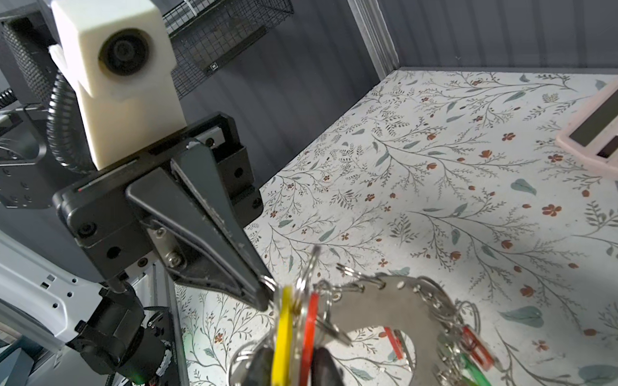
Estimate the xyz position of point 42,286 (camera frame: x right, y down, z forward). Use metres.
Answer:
(-0.336, 0.109, 0.391)

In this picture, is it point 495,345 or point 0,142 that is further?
point 495,345

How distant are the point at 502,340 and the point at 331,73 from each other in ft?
2.225

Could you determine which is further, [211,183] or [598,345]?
[598,345]

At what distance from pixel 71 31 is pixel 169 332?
0.544m

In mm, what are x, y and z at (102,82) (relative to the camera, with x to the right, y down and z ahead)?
(-77, -39, 114)

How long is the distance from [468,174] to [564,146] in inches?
4.47

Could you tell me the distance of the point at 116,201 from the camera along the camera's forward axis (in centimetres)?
14.9

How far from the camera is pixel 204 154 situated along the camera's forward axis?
0.533 feet

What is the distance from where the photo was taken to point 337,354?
378 millimetres

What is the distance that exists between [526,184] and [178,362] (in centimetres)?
54.3

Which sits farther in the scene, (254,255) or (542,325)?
(542,325)

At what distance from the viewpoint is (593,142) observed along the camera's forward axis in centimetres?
36.7

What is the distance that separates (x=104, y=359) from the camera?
42.5cm

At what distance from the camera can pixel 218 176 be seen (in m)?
0.157

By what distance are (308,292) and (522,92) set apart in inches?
22.71

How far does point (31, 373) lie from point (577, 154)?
1.054 metres

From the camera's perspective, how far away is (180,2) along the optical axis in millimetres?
615

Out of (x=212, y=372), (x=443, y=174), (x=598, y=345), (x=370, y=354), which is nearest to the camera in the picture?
(x=598, y=345)

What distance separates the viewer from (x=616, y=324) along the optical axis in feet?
0.915

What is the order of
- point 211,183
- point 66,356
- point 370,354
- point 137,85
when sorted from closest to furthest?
point 137,85
point 211,183
point 370,354
point 66,356

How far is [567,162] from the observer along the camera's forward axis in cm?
40.2

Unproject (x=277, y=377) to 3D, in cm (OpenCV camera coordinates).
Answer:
(-0.8, 4.2, 8.0)
